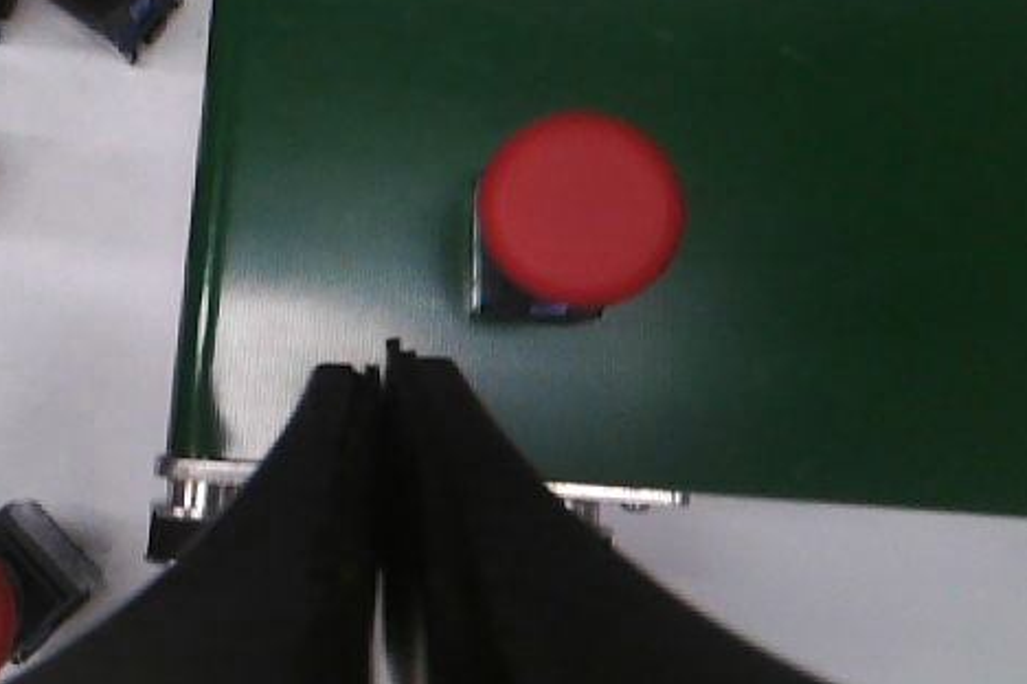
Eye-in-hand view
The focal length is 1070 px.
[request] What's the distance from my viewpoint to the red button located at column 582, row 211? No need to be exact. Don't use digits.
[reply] Eight inches.
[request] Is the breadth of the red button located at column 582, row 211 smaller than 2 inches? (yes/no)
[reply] Yes.
